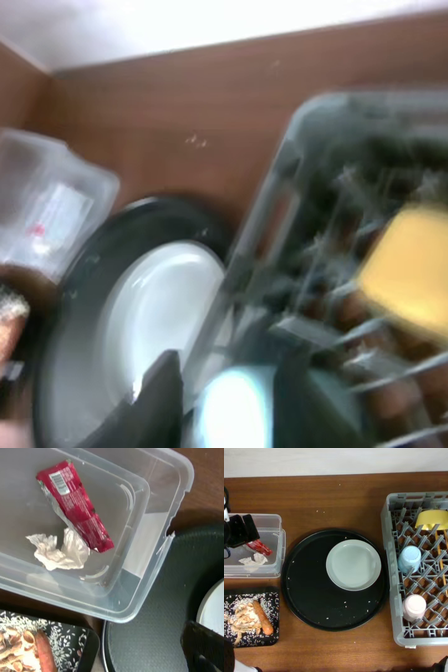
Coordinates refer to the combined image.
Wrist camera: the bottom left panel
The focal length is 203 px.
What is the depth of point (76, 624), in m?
0.315
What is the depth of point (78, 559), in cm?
27.1
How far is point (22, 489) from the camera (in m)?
0.284
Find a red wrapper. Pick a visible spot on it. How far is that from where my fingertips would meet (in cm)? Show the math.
Where the fingertips would meet: at (82, 632), depth ≈ 9.5 cm
Red wrapper: at (74, 507), depth ≈ 26.7 cm
Ahead = object depth − fingertip depth = 26.7 − 9.5 = 17.2 cm
Right of the fingertips ≈ -1.2 cm
Down from the fingertips ≈ -10.4 cm
Distance = √(ahead² + right² + down²) = √(17.2² + (-1.2)² + (-10.4)²) = 20.1 cm
